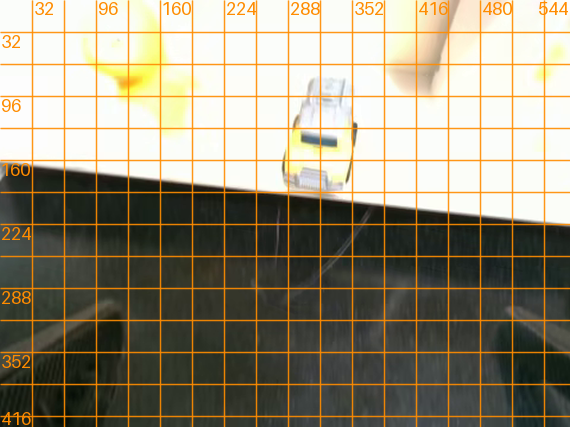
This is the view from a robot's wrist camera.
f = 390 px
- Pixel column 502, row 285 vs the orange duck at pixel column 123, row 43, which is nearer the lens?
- the orange duck at pixel column 123, row 43
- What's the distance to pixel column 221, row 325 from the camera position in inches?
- 14.9 inches
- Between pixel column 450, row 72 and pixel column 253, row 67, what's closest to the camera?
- pixel column 450, row 72
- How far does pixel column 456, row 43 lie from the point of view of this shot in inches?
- 14.6 inches
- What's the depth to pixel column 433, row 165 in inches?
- 14.9 inches
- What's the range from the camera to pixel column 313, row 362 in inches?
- 14.1 inches
